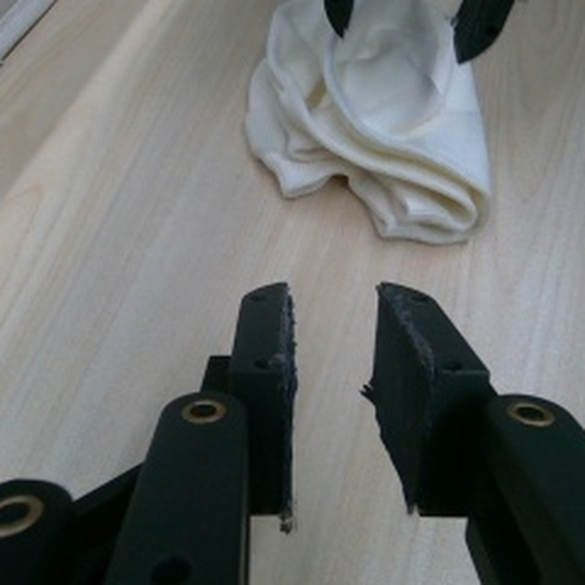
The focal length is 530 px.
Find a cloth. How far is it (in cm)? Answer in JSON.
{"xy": [374, 135], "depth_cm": 16.8}
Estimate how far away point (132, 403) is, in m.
0.160
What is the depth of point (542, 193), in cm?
19.7
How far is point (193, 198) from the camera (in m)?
0.190
